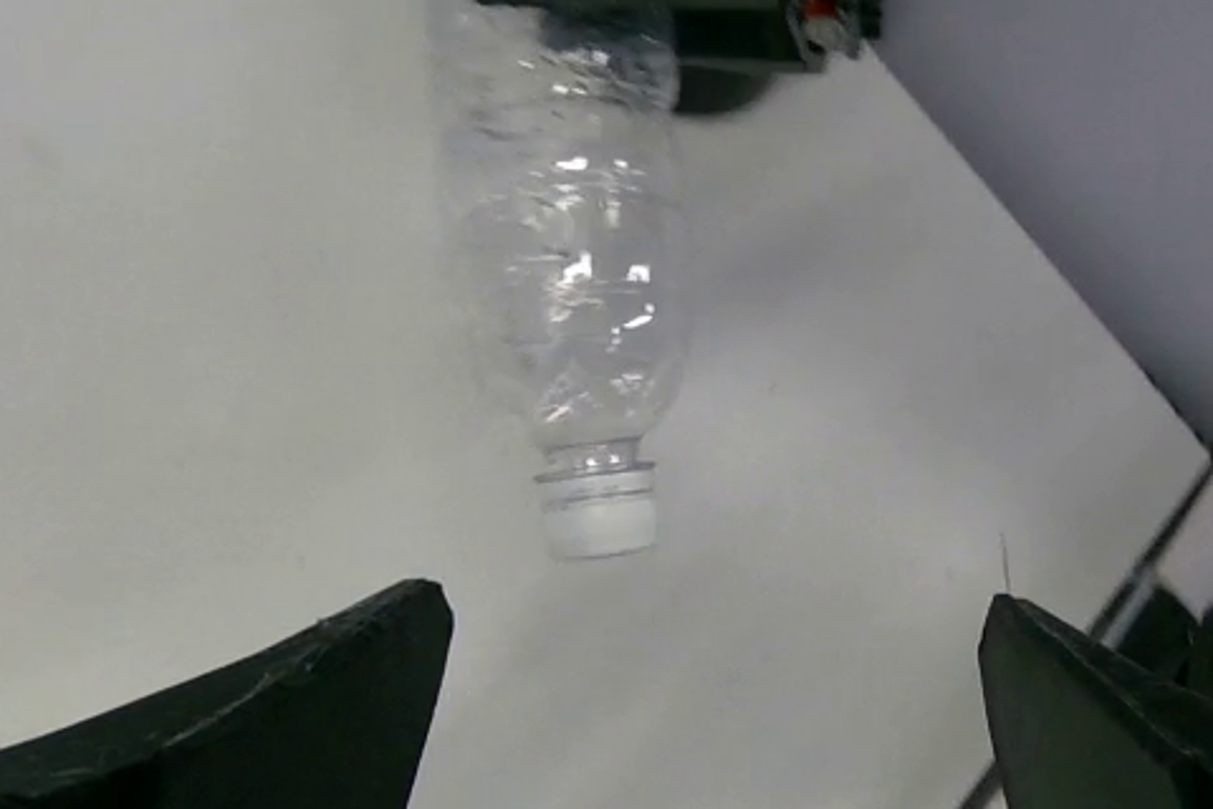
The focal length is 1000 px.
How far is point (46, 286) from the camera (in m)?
0.44
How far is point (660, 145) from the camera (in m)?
0.26
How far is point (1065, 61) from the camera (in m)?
0.69
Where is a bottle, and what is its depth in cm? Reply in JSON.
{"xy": [552, 99], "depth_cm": 24.4}
